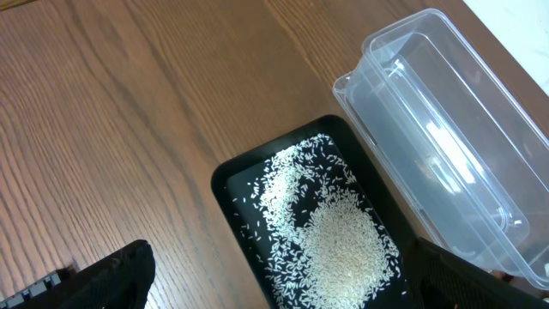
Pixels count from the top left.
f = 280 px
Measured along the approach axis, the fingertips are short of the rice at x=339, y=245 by 19.0 cm.
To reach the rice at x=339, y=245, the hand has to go right.
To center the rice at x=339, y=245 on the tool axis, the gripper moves 7.8 cm right and 18.0 cm down.
